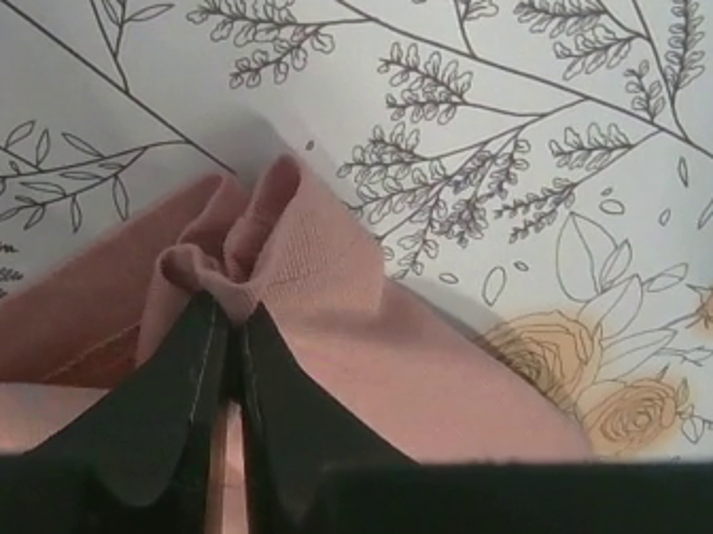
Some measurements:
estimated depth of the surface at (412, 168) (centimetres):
15.6
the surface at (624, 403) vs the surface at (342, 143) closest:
surface at (342, 143)
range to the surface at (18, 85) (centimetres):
12.2
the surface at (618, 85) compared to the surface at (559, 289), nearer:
surface at (618, 85)
